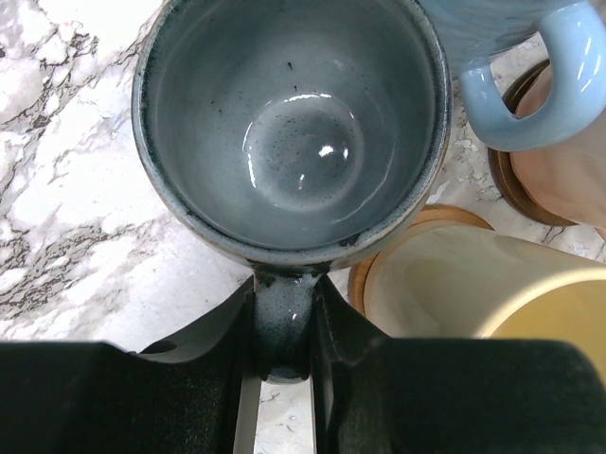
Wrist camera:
[request] would 20 millimetres of forward travel leave the gripper short of the grey cup near x=291, y=118
[reply] Yes
[request] What lateral offset separates the tan mug near x=453, y=279 from the gripper's fingertips (millimetres)? Roughly is fine. Say it as you would aloud.
[reply] Right fifty-eight millimetres
[request] How far away from the viewer does the tan mug near x=453, y=279 sit (millimetres)? Roughly is fine. Say it as you would aloud.
[reply] One hundred twenty-seven millimetres
